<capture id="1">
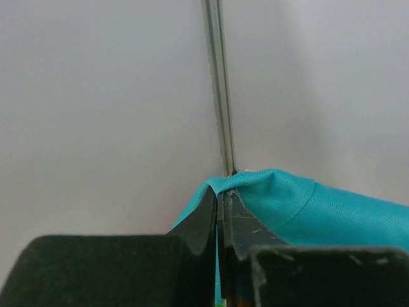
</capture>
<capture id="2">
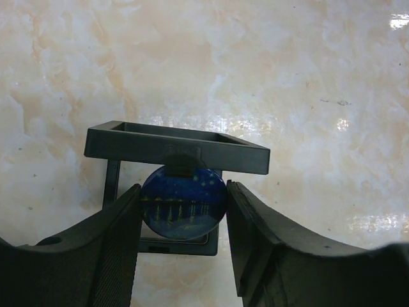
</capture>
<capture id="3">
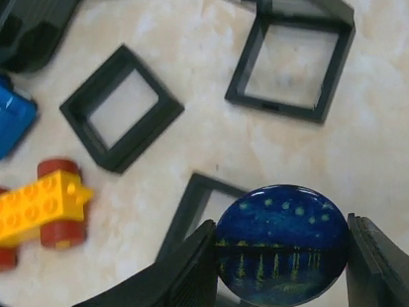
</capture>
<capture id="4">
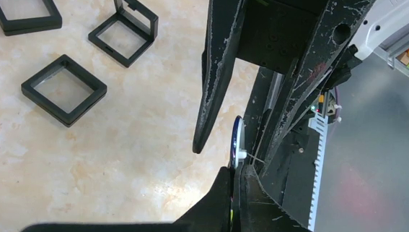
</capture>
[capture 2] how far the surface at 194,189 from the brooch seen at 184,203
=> around 9 millimetres
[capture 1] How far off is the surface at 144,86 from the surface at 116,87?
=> around 59 millimetres
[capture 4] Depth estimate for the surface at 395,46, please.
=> around 774 millimetres
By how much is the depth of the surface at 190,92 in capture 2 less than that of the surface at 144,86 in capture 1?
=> 275 millimetres
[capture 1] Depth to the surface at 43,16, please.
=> around 299 millimetres
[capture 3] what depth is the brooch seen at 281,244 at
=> around 125 millimetres
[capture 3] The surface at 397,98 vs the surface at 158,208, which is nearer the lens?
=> the surface at 397,98
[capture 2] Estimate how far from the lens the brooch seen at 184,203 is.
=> around 130 millimetres
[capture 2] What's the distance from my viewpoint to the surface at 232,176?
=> around 186 millimetres
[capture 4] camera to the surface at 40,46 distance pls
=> around 443 millimetres
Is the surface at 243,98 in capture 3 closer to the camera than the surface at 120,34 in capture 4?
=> yep
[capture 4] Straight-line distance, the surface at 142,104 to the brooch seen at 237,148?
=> around 333 millimetres
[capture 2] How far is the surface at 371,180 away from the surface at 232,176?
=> around 106 millimetres
